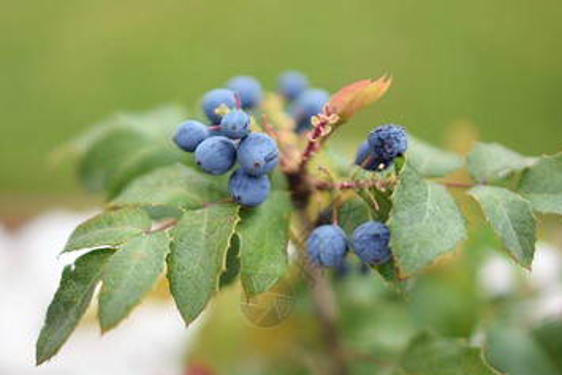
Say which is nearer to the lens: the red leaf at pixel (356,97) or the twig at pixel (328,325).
Weighing the red leaf at pixel (356,97) against the twig at pixel (328,325) for camera distance, the nearer is the red leaf.
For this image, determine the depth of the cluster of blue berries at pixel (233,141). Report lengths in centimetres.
Seen from the camera, the cluster of blue berries at pixel (233,141) lies at a depth of 24.4 cm.
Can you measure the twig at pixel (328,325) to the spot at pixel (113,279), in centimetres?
The distance from the twig at pixel (328,325) to the spot at pixel (113,279) is 9.7 cm.
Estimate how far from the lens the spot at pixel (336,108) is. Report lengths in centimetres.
The distance between the lens and the spot at pixel (336,108) is 23.8 cm.
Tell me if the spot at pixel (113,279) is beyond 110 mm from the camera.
Yes
